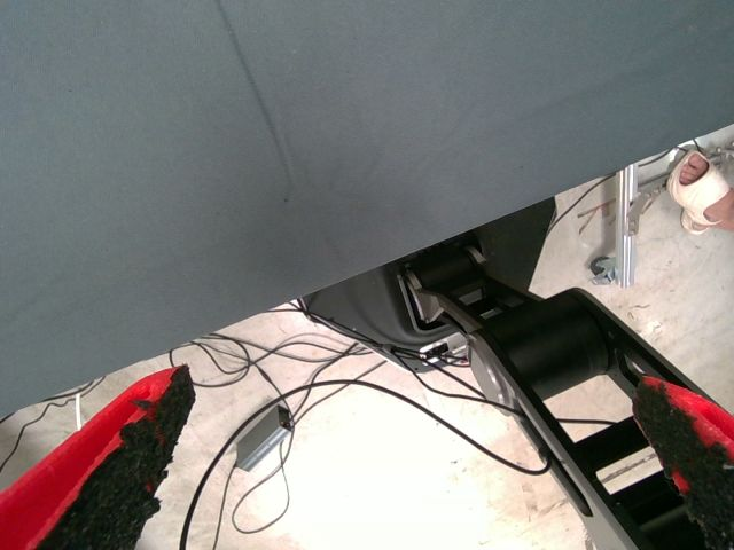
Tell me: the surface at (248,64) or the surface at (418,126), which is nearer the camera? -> The surface at (248,64) is closer to the camera.
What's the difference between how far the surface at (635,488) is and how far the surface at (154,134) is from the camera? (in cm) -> 23.5 cm.
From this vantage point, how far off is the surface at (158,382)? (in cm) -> Maybe 8.4 cm.
